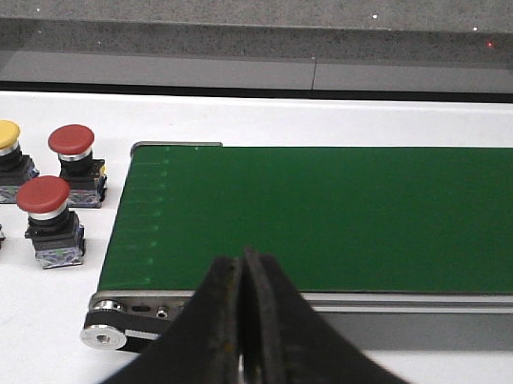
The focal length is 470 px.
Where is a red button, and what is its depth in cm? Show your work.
Pixel: (43, 194)
Edge pixels: (17, 194), (68, 194)
Apparent size = 68 - 17 = 51 px
True size ≈ 3.6 cm
Distance from the camera = focal length × true size / apparent size = 470 × 3.6 / 51 = 33.2 cm
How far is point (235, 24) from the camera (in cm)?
52.8
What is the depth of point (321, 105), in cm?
58.4
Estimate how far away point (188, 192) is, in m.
0.367
